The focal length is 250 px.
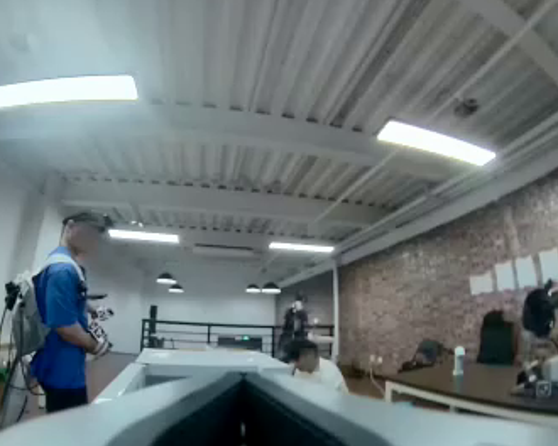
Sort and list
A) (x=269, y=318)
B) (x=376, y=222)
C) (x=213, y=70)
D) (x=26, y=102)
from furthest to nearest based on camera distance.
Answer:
(x=269, y=318), (x=376, y=222), (x=213, y=70), (x=26, y=102)

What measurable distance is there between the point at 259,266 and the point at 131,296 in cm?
237.8

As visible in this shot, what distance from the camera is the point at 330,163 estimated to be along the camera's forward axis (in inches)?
112.75

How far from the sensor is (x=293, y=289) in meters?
4.64

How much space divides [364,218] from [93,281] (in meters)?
4.60

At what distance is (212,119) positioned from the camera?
192.2 cm

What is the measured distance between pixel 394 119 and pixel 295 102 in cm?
85.2

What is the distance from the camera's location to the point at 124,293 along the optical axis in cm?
378.2

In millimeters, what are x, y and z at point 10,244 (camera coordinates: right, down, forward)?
(-2993, 145, 1917)

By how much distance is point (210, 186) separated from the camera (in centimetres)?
320.7

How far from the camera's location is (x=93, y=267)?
3732 millimetres

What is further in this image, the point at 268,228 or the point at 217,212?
the point at 268,228

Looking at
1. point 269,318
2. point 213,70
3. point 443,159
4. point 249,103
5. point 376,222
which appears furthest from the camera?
point 269,318

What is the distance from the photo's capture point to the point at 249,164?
9.314ft

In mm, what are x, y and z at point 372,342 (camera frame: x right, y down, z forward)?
(1534, 1831, 3720)

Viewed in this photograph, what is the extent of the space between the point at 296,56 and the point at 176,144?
142.5 cm

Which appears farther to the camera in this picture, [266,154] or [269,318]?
[269,318]

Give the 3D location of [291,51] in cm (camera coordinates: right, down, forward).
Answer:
(12.0, -118.7, 163.8)

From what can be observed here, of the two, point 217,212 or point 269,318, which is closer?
point 217,212

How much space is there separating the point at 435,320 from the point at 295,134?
2.68 m

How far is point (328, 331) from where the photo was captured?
15.395ft

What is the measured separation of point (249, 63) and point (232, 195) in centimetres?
179.9

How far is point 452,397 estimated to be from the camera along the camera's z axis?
2.894 ft
